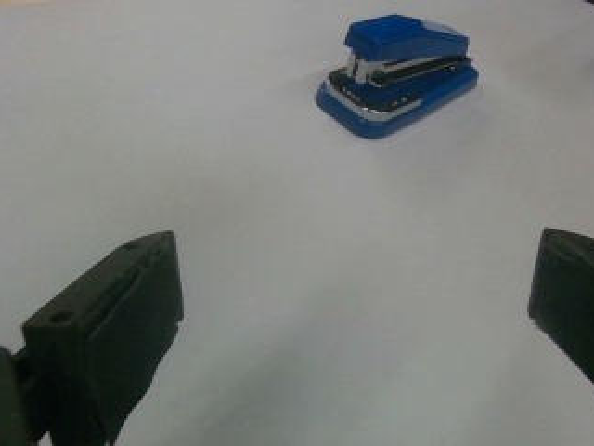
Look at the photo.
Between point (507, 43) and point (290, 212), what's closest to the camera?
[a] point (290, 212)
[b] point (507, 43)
a

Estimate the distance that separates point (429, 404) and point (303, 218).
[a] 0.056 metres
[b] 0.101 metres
b

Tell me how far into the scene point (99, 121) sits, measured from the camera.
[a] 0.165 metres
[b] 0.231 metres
b

